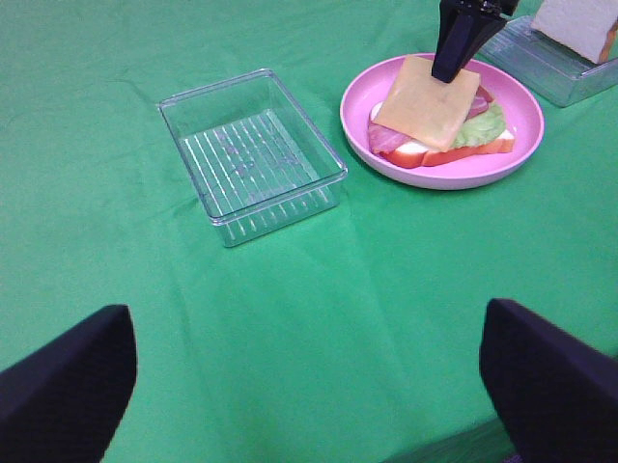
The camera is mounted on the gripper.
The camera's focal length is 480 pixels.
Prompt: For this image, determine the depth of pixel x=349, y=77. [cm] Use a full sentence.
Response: The estimated depth of pixel x=349, y=77 from the camera is 60.7cm.

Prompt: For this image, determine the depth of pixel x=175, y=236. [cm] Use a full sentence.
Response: Pixel x=175, y=236 has a depth from the camera of 45.2cm.

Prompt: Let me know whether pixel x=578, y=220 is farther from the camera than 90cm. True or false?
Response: false

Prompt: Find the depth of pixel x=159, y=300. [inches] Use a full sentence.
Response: Pixel x=159, y=300 sits 16.1in from the camera.

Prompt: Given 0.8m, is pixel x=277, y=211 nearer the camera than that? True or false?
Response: true

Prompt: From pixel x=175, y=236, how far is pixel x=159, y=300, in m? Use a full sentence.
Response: In the real scene, pixel x=175, y=236 and pixel x=159, y=300 are separated by 0.068m, point to point.

